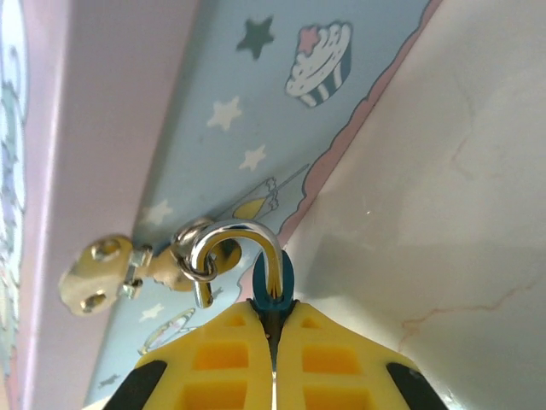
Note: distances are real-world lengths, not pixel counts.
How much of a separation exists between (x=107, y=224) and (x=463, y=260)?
0.079 m

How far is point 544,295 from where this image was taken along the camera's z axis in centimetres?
6.8

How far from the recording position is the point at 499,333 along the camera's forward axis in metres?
0.074

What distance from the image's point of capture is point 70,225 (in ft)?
0.197

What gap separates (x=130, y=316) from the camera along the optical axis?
90 mm

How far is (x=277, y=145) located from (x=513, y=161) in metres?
0.051

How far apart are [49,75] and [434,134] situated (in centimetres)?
7.7

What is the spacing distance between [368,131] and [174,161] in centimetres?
5.4

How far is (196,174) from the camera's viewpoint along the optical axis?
0.072 m

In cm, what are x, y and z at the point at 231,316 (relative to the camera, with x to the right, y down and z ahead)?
(-1.0, 2.8, 8.4)

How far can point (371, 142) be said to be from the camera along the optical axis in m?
0.091

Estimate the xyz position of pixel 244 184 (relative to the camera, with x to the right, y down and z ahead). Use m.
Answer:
(-0.007, -0.005, 0.083)

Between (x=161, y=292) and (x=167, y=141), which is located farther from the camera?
(x=161, y=292)

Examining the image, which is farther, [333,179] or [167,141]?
[333,179]

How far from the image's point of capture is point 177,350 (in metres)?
0.068

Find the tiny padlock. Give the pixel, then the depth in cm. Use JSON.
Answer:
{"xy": [273, 289], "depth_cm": 9.1}

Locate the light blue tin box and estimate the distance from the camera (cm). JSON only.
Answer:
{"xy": [256, 102], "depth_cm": 6.8}

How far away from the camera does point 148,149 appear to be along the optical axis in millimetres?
61

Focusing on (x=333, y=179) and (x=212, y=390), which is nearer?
(x=212, y=390)
